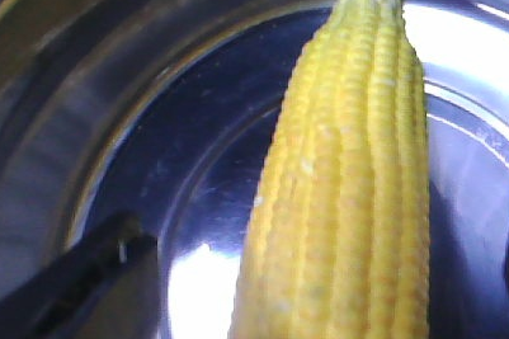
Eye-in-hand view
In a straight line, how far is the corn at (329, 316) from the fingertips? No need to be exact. It measures 0.01 metres.
